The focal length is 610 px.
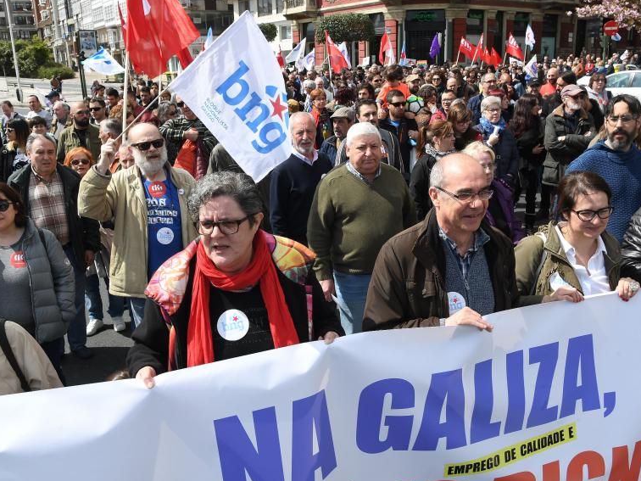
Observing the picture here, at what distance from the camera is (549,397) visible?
257cm

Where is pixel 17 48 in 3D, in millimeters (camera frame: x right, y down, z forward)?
(-27994, -17699, 56238)

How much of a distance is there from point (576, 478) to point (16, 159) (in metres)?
5.81

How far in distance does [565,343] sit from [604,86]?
8.85m

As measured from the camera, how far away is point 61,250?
3.88m

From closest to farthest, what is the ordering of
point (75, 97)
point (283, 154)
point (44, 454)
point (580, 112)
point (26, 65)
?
point (44, 454)
point (283, 154)
point (580, 112)
point (75, 97)
point (26, 65)

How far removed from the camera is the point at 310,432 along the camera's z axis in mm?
2285

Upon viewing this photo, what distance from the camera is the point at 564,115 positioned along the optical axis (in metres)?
6.92

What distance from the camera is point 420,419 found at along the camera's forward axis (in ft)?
7.95

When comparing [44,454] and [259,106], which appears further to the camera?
[259,106]

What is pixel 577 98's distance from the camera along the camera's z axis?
22.4ft

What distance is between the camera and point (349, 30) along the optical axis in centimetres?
4126

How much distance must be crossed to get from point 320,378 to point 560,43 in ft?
167

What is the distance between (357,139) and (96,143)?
4.48 m

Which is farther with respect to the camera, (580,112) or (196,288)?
(580,112)

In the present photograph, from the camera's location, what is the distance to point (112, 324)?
18.8ft

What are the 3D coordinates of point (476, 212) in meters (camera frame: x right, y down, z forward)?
(0.64, -0.11, 2.48)

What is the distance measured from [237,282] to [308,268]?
32 cm

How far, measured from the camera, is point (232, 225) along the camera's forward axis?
2.33m

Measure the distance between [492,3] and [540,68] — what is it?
71.4ft

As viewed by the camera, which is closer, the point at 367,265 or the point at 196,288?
the point at 196,288

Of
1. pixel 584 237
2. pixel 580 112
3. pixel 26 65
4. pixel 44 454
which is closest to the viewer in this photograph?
pixel 44 454

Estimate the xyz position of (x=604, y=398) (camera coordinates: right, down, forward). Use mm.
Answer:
(1230, 682, 2622)
